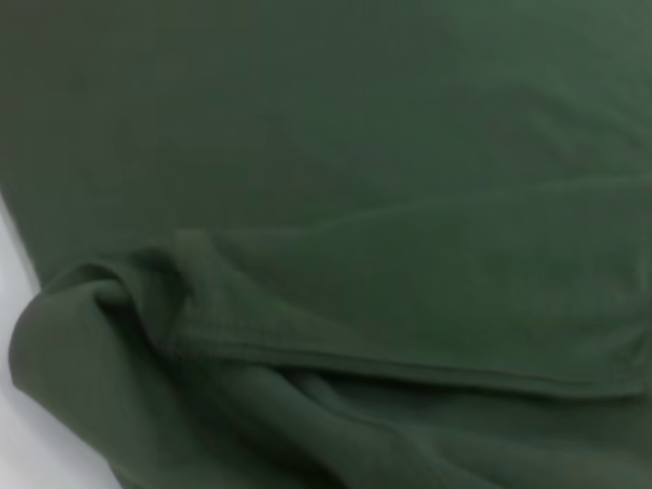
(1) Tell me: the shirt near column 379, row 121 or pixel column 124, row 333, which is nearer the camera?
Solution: It's pixel column 124, row 333.
